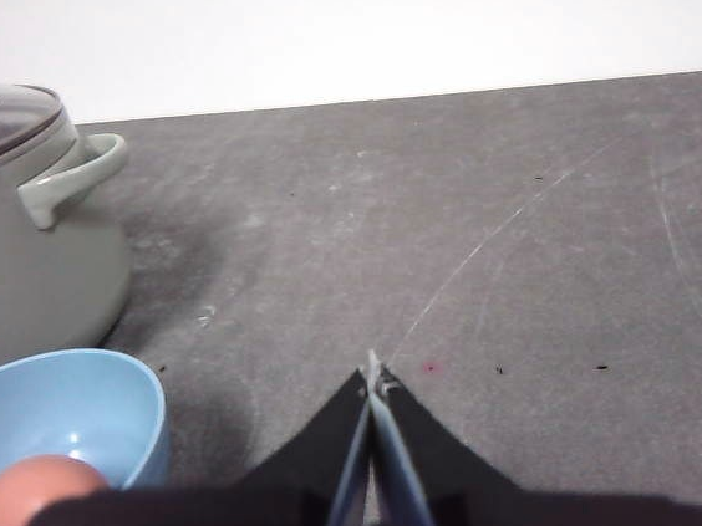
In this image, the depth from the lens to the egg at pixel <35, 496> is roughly 22 cm.
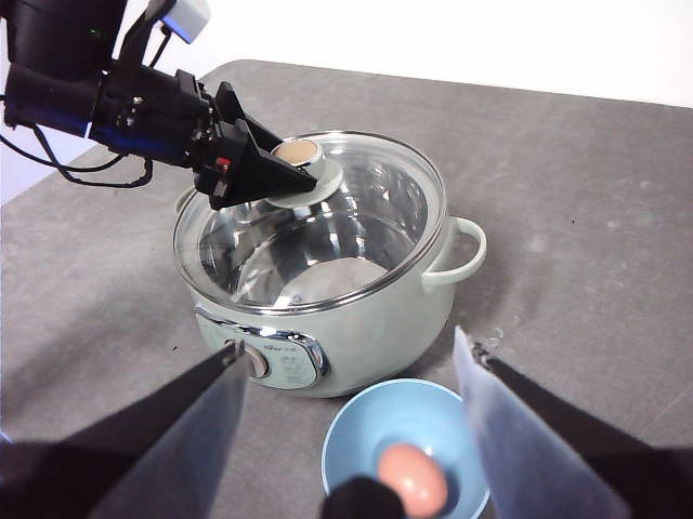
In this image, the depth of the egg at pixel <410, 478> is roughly 35 cm.
